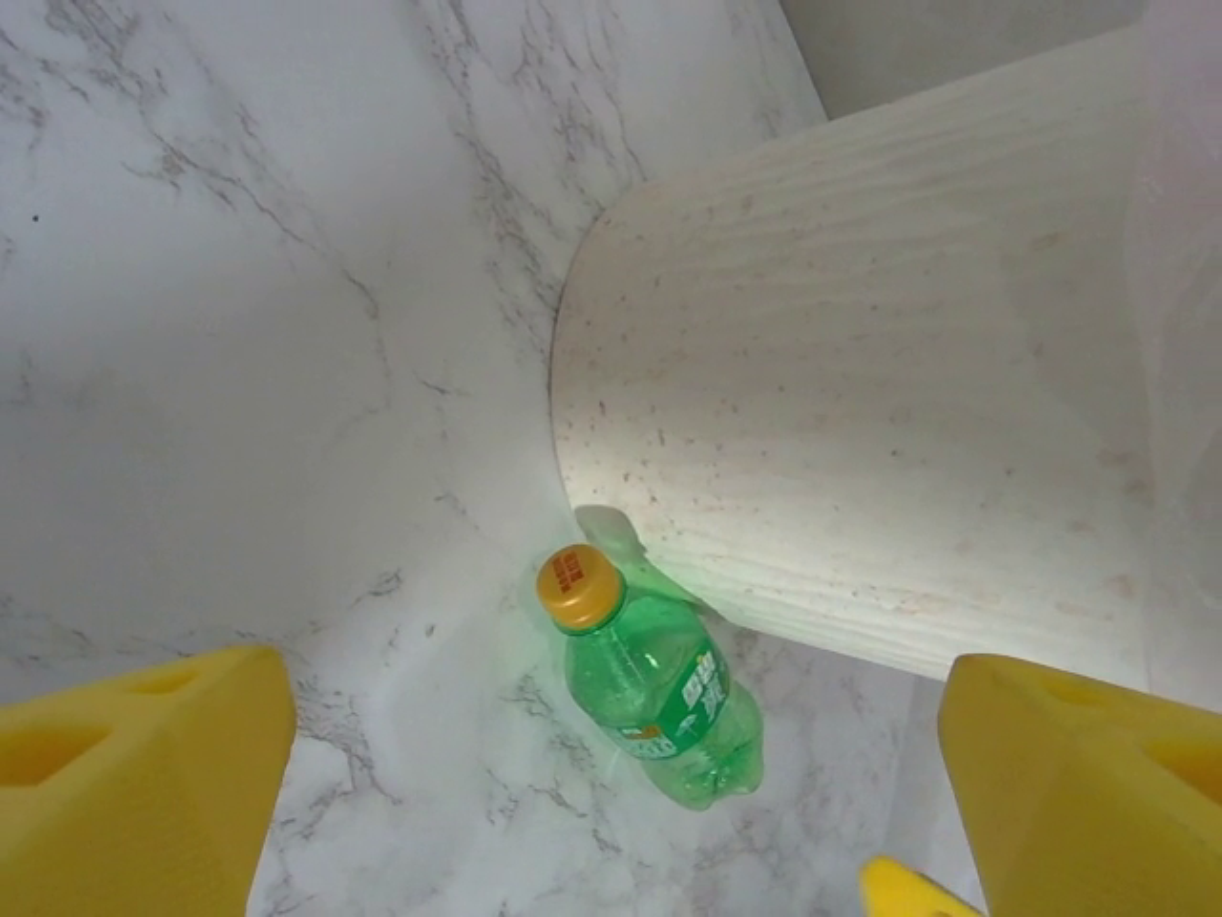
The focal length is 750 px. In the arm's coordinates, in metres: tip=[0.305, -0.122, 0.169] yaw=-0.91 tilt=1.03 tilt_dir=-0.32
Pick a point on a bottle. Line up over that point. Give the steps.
Bottle: pixel (655, 682)
Spot straight below the gripper: (118, 557)
Error right in the picture ≈ 0.170 m
Error up in the picture ≈ -0.065 m
Picture right, in the arm's axes = (cos(yaw), sin(yaw)) = (cos(-0.91), sin(-0.91)) = (0.614, -0.790)
Picture up, in the arm's axes = (-sin(yaw), cos(yaw)) = (0.790, 0.614)
Move = error right * picture right + error up * picture up = 0.170 * (0.614, -0.790) + (-0.065) * (0.790, 0.614) = (0.053, -0.174) m
Target = tip + move = (0.305, -0.122) + (0.053, -0.174) = (0.358, -0.296) m
Distance to move = sqrt(0.053^2 + (-0.174)^2) = 0.182 m
Already lined up (within 0.02 m)? 0.182 >= 0.02, so no
